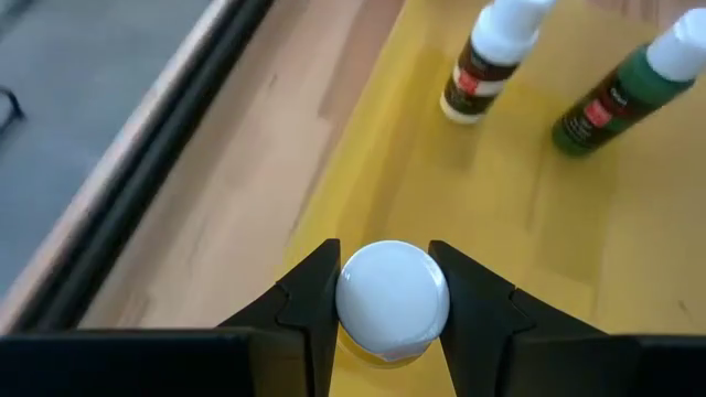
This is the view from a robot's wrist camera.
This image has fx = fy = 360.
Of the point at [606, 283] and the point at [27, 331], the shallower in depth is the point at [27, 331].
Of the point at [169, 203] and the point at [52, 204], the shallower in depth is the point at [169, 203].
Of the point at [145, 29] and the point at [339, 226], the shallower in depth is the point at [339, 226].
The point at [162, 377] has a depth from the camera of 3.5 cm.
